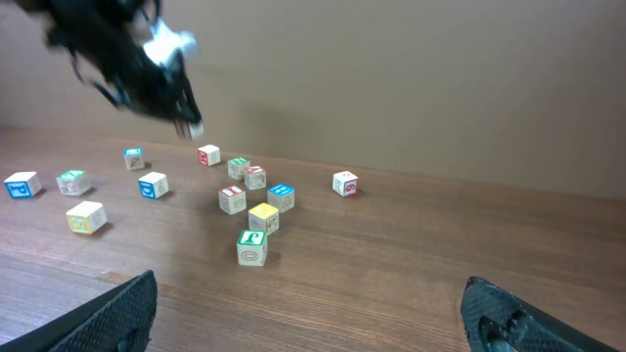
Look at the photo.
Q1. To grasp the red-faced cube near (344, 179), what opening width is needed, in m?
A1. 0.040 metres

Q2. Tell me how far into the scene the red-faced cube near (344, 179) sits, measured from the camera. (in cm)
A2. 51.8 centimetres

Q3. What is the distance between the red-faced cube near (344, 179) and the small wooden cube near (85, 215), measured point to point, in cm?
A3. 36.5 centimetres

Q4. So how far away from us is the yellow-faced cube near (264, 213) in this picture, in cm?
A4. 41.6 centimetres

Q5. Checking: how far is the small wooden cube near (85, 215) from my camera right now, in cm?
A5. 40.0 centimetres

